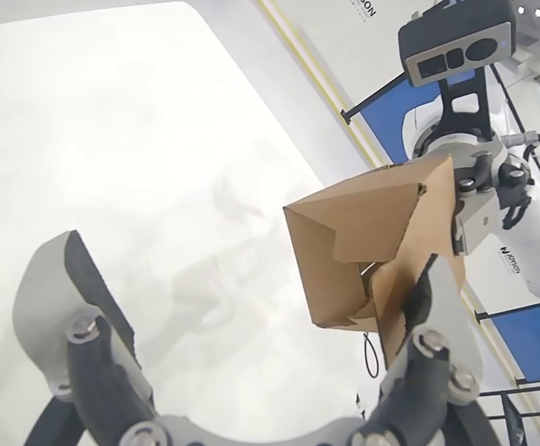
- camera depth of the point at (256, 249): 40.1 centimetres
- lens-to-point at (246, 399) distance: 29.9 centimetres
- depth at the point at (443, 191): 15.9 centimetres
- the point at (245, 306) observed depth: 34.7 centimetres
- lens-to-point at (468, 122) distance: 27.2 centimetres
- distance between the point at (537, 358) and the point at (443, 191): 478.6 centimetres
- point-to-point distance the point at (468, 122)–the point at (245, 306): 28.2 centimetres
